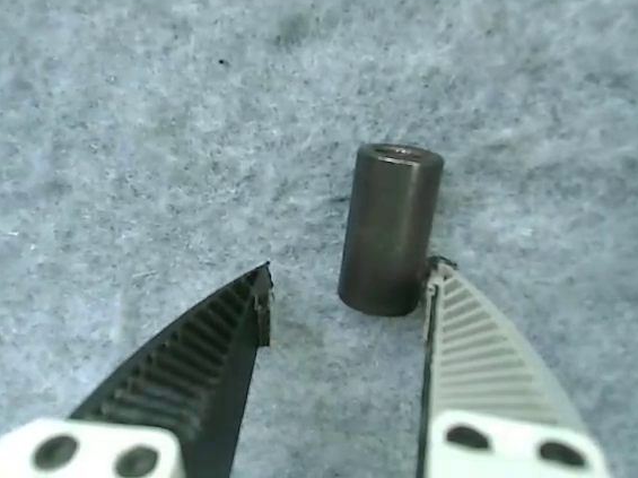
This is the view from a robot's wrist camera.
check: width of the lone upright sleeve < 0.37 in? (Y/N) N
